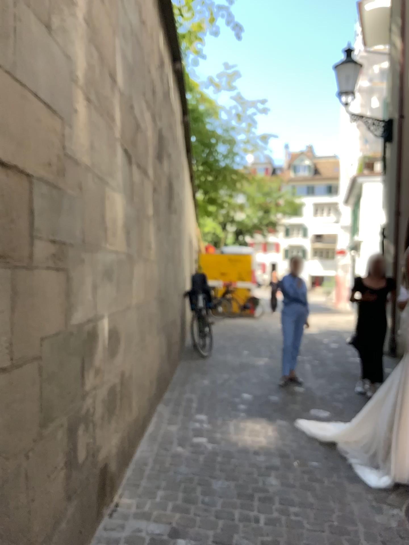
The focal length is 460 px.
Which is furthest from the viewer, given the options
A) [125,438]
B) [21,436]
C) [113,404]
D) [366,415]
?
[366,415]

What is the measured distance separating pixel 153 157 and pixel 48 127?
8.51ft

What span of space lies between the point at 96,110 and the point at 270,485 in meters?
2.38

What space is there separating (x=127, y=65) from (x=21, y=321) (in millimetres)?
2278

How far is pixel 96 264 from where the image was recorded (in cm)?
225

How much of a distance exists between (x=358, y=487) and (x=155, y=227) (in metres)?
2.68

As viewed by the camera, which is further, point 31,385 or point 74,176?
point 74,176

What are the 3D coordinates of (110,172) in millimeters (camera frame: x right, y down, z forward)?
(-525, -546, 2568)

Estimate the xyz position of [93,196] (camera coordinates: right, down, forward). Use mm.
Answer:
(-536, -360, 2223)

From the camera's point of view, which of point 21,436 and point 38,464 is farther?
point 38,464

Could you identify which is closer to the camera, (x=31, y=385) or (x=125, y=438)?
(x=31, y=385)

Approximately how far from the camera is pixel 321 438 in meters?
3.57

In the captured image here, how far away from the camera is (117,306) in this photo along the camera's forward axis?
2.70 m

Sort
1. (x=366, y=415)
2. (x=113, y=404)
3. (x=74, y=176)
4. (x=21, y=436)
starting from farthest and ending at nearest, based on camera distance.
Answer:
(x=366, y=415) → (x=113, y=404) → (x=74, y=176) → (x=21, y=436)

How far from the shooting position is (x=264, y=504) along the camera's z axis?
8.55 feet

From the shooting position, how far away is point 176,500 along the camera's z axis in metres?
2.58

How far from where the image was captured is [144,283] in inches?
145

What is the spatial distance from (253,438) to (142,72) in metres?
3.08

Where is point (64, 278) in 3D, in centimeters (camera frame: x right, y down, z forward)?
(-55, 3, 180)

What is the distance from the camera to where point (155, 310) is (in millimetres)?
4188

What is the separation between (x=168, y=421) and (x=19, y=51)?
122 inches

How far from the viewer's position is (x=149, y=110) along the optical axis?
401cm

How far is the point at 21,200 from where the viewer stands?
4.76 feet
